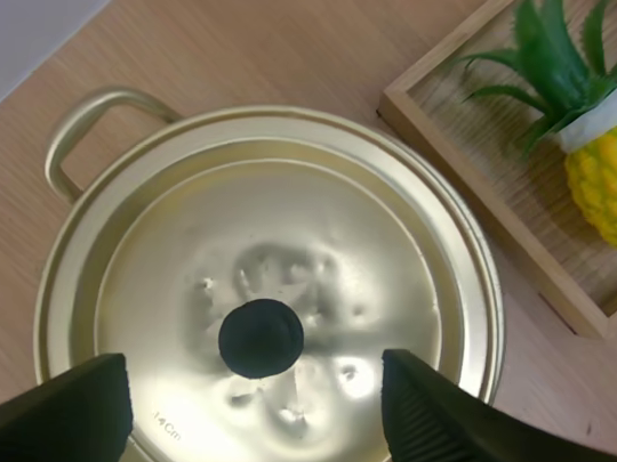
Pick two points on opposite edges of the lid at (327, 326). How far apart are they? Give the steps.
True size: about 17.3 cm
Edge pixels: (34, 326), (503, 326)
Size in pixels = 503 - 34 = 469 px
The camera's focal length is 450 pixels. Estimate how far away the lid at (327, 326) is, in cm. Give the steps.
Depth = focal length * true size / size in pixels = 450 * 17.3 / 469 = 16.6 cm
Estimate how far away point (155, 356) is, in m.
0.168
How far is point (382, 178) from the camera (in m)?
0.167
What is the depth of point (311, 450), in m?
0.164
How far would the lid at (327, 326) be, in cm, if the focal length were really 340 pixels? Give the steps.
Depth = focal length * true size / size in pixels = 340 * 17.3 / 469 = 12.5 cm
